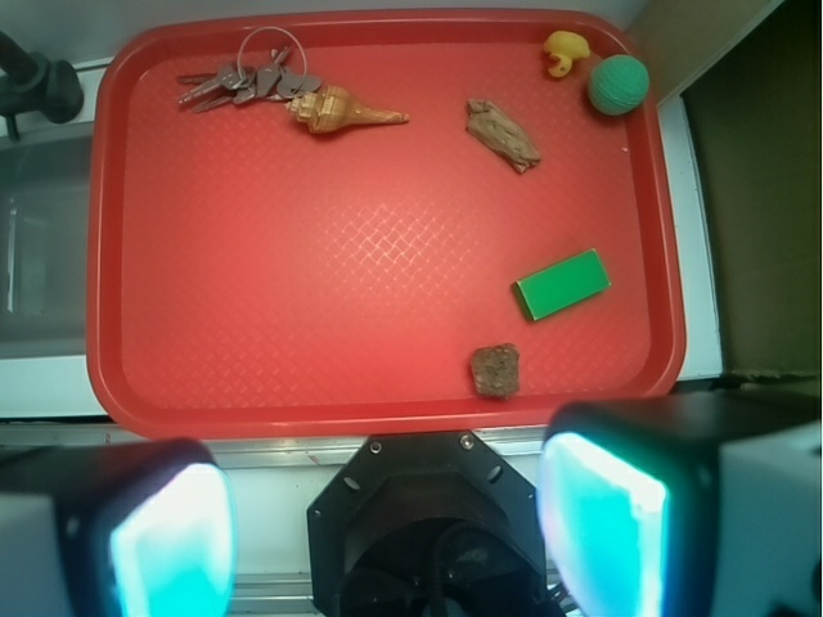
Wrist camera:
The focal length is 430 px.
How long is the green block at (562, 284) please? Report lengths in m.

0.063 metres

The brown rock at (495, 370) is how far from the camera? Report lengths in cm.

26.0 centimetres

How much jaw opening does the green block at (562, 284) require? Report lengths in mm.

29 millimetres

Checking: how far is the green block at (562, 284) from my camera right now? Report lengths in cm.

27.9 centimetres

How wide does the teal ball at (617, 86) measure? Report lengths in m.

0.041 metres

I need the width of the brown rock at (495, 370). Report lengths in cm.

2.9 centimetres

